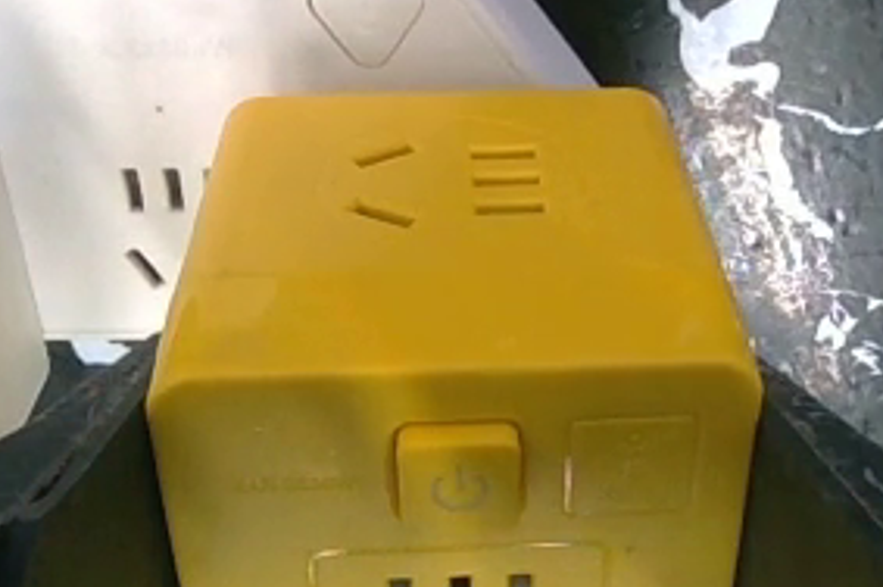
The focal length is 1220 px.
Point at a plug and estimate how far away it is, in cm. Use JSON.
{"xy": [457, 391], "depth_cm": 11.3}
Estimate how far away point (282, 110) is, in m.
0.154
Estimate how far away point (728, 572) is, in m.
0.124
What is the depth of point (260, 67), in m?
0.164
